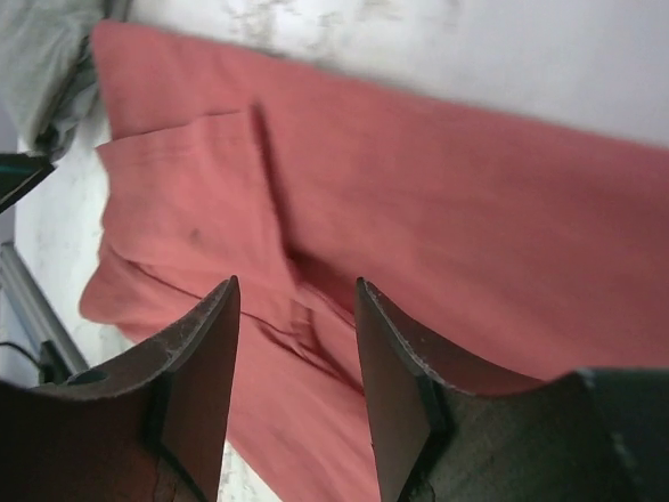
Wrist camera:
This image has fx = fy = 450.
Q: How far does the camera sit from the pink cloth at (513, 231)? Tell me briefly.
A: Close to 16.7 cm.
Q: Are you pointing at the pink cloth closely enough that the miss is under 4 cm? Answer yes or no.
A: no
